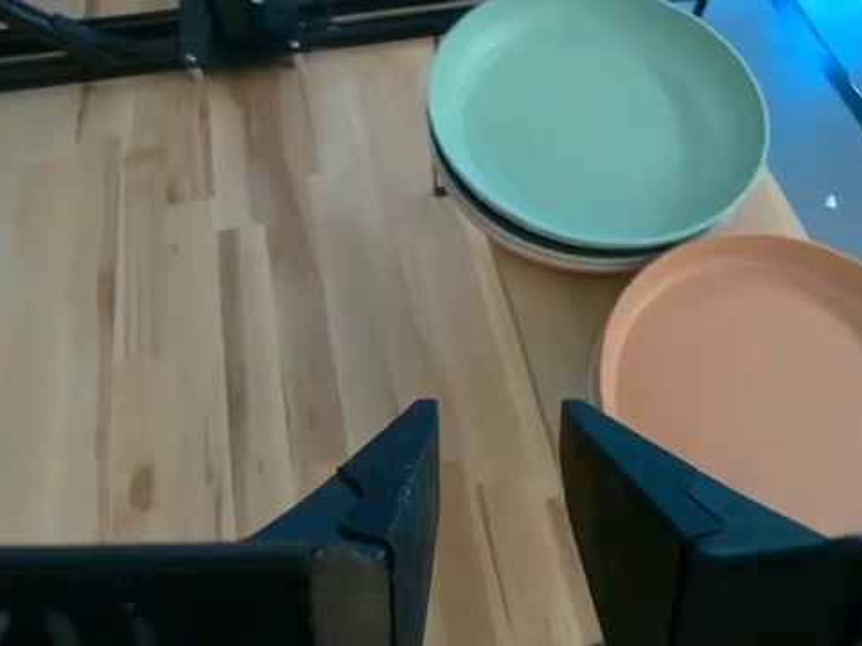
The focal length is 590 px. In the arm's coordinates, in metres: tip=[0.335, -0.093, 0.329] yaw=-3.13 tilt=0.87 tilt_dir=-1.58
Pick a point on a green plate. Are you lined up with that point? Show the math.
Green plate: pixel (598, 119)
Spot straight below the gripper: (457, 591)
Error right in the picture ≈ 0.084 m
Error up in the picture ≈ 0.255 m
Picture right, in the arm's axes = (cos(yaw), sin(yaw)) = (cos(-3.13), sin(-3.13)) = (-1.000, -0.012)
Picture up, in the arm's axes = (-sin(yaw), cos(yaw)) = (0.012, -1.000)
Move = error right · picture right + error up · picture up = 0.084 · (-1.000, -0.012) + 0.255 · (0.012, -1.000) = (-0.081, -0.256) m
New position = tip + move = (0.335, -0.093) + (-0.081, -0.256) = (0.254, -0.349) m
Distance to move = √((-0.081)² + (-0.256)²) = 0.269 m
Lined up (within 0.02 m)? 0.269 ≥ 0.02, so no
